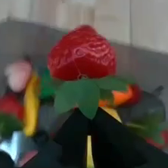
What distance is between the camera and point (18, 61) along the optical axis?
246 millimetres

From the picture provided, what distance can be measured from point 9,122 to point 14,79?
4.3 cm

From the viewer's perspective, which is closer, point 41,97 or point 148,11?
point 41,97

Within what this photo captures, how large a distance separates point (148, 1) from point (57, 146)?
0.294m

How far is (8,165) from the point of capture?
0.744ft

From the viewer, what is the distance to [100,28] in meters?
0.301

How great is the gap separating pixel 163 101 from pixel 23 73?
15.1cm

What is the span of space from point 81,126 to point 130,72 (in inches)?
6.62

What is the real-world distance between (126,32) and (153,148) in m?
0.248

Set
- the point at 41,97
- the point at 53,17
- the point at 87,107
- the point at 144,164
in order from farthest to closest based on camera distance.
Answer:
the point at 53,17, the point at 41,97, the point at 87,107, the point at 144,164

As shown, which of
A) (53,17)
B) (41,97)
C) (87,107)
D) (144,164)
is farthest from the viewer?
(53,17)

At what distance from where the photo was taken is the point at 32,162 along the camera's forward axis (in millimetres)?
61

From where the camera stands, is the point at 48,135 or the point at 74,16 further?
the point at 74,16

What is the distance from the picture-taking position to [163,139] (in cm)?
24.2

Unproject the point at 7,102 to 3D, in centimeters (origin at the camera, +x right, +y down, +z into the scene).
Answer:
(-7.2, 1.7, 22.6)

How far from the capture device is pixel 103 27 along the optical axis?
0.989ft

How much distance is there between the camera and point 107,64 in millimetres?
124

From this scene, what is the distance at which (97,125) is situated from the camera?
9.0 cm

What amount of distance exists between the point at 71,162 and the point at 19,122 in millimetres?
180

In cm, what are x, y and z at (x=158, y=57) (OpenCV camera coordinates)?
(6.5, -2.3, 22.0)

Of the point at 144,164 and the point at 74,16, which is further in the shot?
the point at 74,16

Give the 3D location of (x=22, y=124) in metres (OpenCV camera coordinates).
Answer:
(-0.060, 0.039, 0.234)

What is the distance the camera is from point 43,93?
0.246 m
